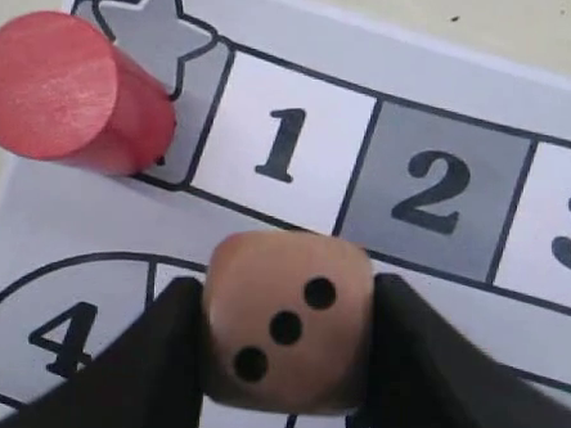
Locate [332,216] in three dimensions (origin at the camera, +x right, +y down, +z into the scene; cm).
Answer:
(1.4, 0.1, 19.0)

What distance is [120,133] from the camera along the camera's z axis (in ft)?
0.49

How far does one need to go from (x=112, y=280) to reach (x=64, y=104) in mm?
70

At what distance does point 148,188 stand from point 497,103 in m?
0.11

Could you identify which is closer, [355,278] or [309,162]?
[355,278]

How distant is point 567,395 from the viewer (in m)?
0.19

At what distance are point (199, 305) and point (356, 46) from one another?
0.359ft

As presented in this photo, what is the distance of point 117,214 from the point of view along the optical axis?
0.19 m

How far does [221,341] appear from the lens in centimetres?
11.1

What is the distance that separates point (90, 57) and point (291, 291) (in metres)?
0.07

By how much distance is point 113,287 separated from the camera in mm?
193

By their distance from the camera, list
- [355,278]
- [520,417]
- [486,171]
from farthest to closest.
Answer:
[486,171] → [355,278] → [520,417]

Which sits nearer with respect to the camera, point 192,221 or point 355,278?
point 355,278

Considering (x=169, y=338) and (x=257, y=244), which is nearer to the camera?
(x=169, y=338)

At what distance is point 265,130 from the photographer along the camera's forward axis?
0.19 metres

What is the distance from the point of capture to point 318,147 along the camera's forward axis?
0.19m

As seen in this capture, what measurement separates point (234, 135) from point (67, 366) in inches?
3.38

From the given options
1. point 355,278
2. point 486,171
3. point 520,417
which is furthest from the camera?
point 486,171

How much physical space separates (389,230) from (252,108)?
0.06 m

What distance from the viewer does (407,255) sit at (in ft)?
0.62

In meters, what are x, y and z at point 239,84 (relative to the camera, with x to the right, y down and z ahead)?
(-0.014, -0.040, 0.192)

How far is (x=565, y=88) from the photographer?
18.7cm

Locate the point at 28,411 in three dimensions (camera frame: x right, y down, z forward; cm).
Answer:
(-2.9, 2.2, 7.2)
